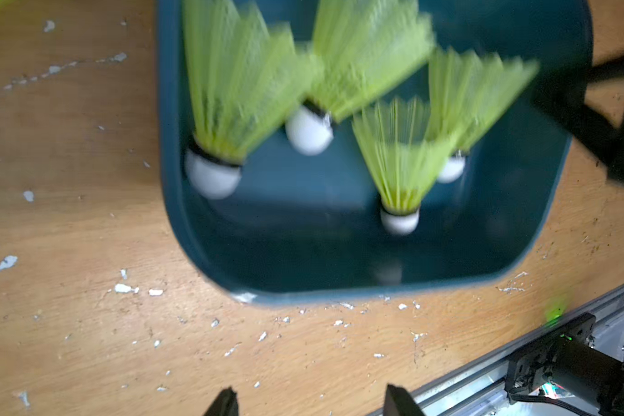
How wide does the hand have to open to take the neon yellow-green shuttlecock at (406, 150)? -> The neon yellow-green shuttlecock at (406, 150): about 0.052 metres.
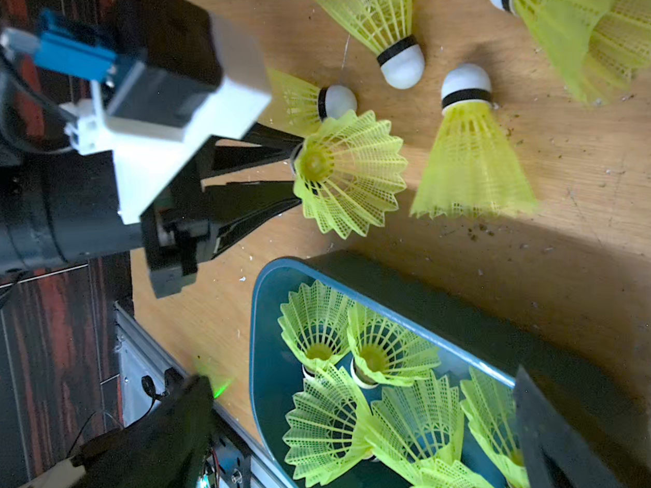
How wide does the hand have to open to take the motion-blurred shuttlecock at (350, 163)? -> The motion-blurred shuttlecock at (350, 163): about 0.062 metres.
